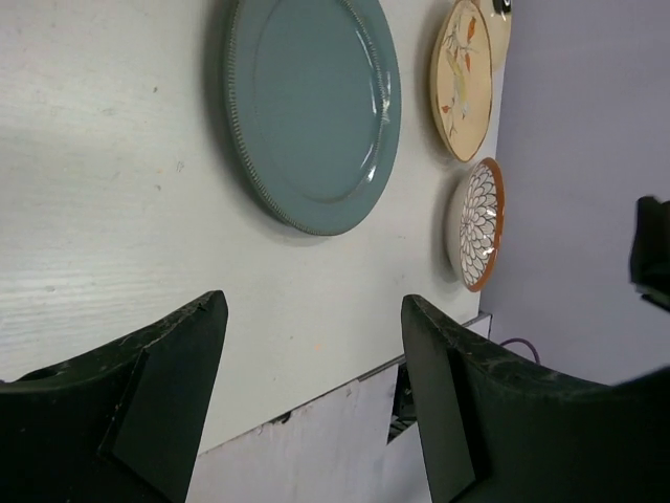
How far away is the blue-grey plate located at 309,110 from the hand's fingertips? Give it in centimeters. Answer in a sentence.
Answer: From the end effector fingertips to the blue-grey plate located at 309,110 it is 22.1 cm.
